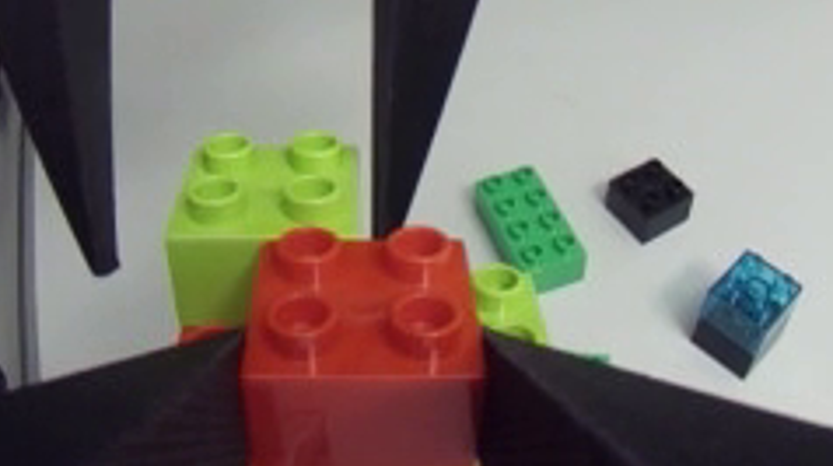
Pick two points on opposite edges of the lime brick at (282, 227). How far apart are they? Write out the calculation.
Actual span ≈ 3.2 cm
Opposite edges: (166, 227), (358, 227)
Apparent span = 358 − 166 = 192 px
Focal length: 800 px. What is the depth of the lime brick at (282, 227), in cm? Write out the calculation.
Distance from the camera = focal length × actual span ÷ apparent span = 800 × 3.2 ÷ 192 = 13.3 cm
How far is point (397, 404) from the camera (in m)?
0.097
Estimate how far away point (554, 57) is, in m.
0.492
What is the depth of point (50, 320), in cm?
37.5
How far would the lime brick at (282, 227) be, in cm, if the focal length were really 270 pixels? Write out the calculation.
Distance from the camera = focal length × actual span ÷ apparent span = 270 × 3.2 ÷ 192 = 4.5 cm
